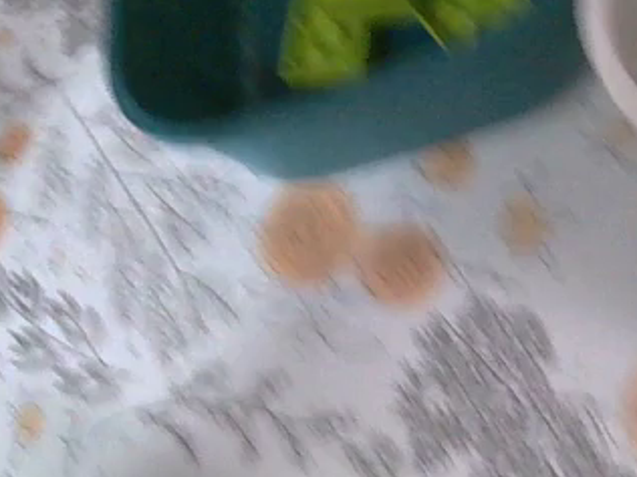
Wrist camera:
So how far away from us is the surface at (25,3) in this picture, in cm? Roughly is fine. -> Estimated at 42 centimetres.
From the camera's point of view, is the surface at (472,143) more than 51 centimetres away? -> no
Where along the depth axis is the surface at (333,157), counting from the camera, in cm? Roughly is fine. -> The surface at (333,157) sits about 26 centimetres away.
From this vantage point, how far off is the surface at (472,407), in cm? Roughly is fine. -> About 24 centimetres from the camera.
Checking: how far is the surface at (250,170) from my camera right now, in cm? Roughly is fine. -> Depth: 31 centimetres.
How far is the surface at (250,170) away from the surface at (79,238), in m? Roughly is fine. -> 0.09 metres or so.
